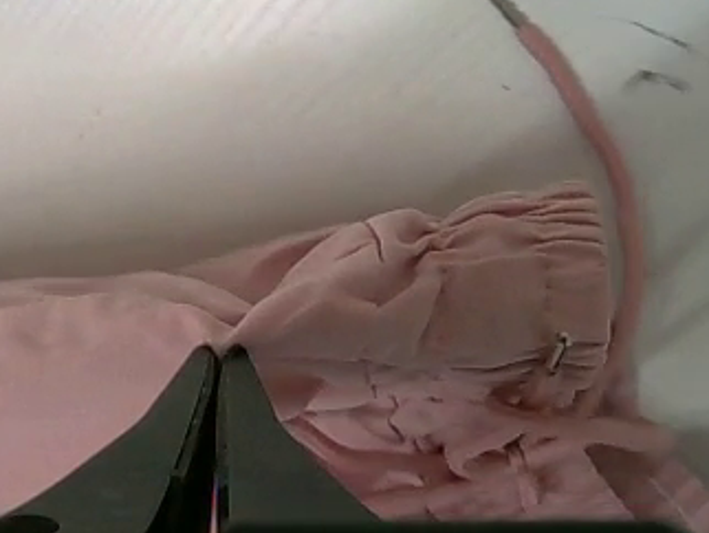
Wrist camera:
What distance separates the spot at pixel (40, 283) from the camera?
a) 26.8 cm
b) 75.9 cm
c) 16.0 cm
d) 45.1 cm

a

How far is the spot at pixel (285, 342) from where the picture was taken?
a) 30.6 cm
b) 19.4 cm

b

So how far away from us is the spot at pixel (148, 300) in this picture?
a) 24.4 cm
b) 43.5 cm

a

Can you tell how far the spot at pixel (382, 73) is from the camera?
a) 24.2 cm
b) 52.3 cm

a

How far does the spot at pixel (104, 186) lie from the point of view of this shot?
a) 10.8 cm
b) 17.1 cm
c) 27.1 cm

c

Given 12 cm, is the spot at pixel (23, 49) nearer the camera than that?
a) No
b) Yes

a

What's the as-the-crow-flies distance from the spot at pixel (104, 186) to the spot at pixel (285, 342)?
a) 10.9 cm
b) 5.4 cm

a

